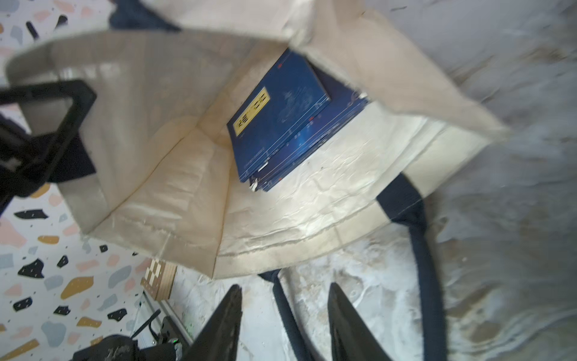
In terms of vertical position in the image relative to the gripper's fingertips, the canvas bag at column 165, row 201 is further up.
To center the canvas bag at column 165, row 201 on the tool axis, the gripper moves 153 mm to the left and 49 mm down.
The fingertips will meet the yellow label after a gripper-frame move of 47 mm to the left, 44 mm up and 278 mm forward.
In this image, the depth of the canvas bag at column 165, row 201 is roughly 256 mm.
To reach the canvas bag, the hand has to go left.
